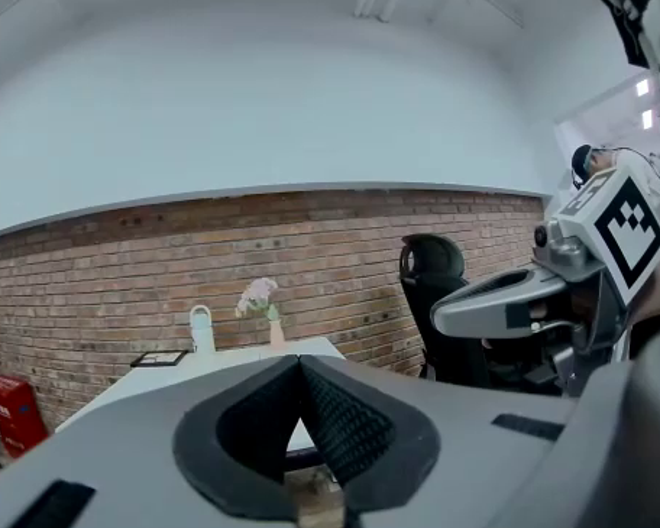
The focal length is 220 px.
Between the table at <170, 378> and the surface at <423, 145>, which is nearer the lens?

Pretty sure it's the table at <170, 378>.

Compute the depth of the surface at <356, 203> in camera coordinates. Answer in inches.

Roughly 42.7 in.

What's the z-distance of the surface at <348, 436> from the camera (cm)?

Depth: 7.4 cm.

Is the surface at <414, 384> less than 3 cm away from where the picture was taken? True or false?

false

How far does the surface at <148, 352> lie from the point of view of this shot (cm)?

Depth: 75.5 cm.

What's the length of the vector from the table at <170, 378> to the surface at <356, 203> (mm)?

~1097 mm

